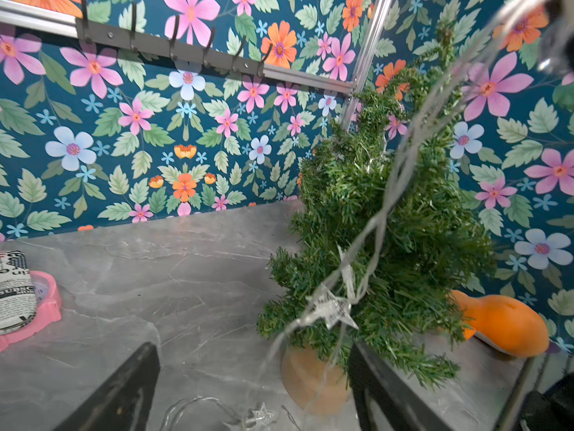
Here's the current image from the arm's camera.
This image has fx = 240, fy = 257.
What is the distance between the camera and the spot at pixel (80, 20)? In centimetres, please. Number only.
37.4
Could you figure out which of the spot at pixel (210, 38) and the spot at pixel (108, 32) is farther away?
spot at pixel (210, 38)
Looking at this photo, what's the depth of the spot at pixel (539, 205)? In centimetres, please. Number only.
65.0
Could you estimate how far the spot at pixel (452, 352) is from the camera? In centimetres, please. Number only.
53.9
